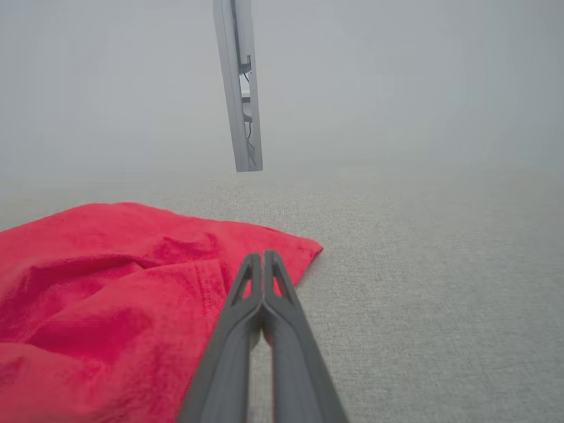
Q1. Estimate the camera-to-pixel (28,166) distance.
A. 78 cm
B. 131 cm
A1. A.

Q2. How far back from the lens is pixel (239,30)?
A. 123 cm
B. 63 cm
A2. B.

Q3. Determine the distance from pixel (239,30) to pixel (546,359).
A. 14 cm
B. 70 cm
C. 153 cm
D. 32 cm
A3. B.

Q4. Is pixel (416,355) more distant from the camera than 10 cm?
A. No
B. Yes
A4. B.

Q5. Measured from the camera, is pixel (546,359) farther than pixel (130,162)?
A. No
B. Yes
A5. A.

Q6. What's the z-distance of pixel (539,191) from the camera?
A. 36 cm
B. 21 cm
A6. A.

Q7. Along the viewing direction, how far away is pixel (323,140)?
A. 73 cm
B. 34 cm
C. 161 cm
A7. A.

